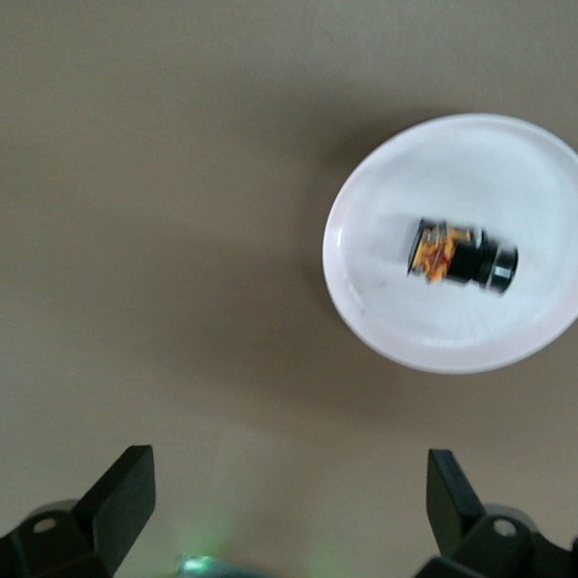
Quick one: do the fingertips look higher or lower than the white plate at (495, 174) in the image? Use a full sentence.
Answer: The fingertips are lower in the image.
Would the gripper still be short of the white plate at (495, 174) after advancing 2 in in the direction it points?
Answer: Yep.
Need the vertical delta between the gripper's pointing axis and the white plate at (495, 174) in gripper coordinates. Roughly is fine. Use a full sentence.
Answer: In the eye-in-hand camera, the up/down gap between the gripper's aim and the white plate at (495, 174) is 5 in up.
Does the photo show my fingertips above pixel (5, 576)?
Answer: Yep.
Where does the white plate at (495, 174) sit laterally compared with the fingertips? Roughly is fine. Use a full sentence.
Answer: The sideways correction needed to align the end effector with the white plate at (495, 174) is 5 in right.
